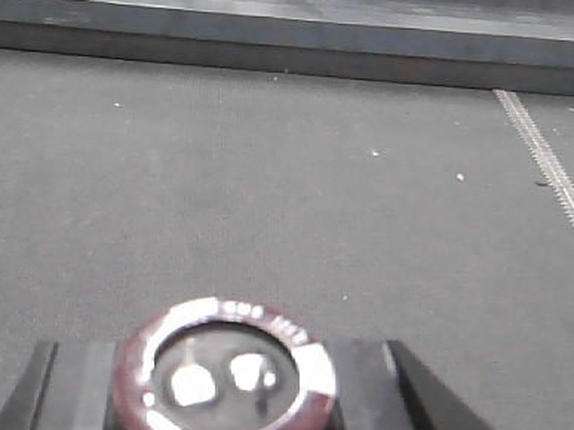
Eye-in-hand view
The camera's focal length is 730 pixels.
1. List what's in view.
Grey surface, dark red shiny round object, dark gripper-like parts, pale strip, dark ledge
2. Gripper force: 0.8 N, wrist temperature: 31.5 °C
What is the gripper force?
The gripper force is 0.8 N.
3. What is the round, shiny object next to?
Dark gripper-like parts on either side
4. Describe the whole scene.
A mostly bare, dark grey surface fills the view, with a few small pale specks on it and a dark ledge along the far side. A blurry, shiny dark red round object is in the foreground, with dark parts on both sides of it. A pale strip runs along the right side of the surface.
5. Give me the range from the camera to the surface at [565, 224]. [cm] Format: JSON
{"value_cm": 76.6}
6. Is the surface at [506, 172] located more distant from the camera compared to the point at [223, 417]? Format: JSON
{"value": true}
